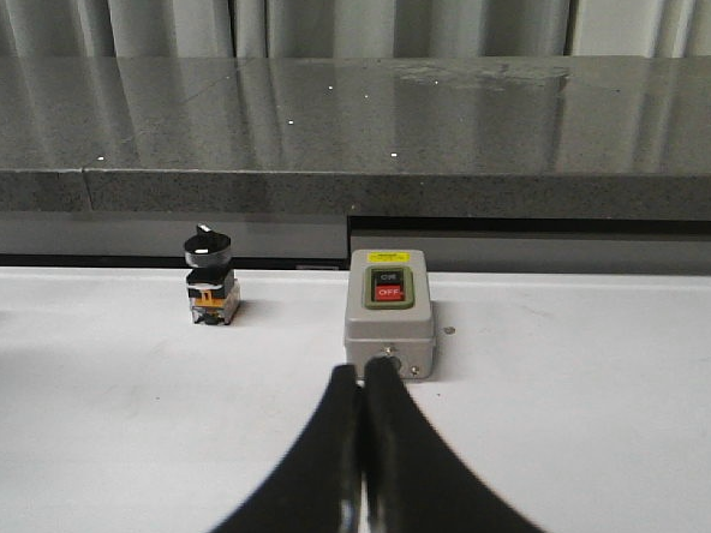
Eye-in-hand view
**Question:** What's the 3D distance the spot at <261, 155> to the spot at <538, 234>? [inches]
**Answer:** Roughly 10 inches

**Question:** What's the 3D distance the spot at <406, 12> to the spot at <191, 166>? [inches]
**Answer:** Roughly 27 inches

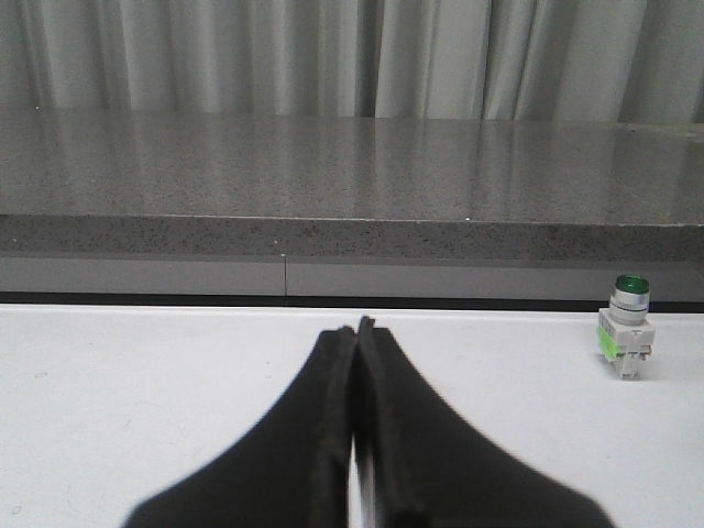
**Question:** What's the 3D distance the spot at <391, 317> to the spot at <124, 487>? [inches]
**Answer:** Roughly 11 inches

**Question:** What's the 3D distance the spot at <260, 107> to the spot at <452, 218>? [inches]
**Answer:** Roughly 28 inches

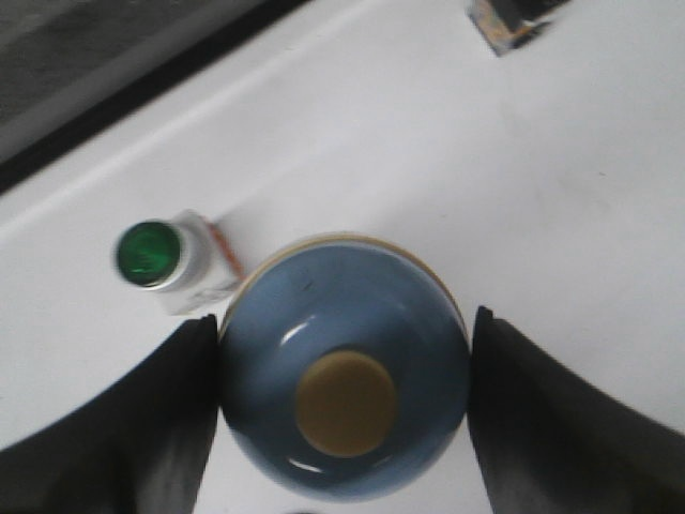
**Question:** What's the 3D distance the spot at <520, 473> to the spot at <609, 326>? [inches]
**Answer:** Roughly 8 inches

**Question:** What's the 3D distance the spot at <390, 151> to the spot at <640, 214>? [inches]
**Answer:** Roughly 5 inches

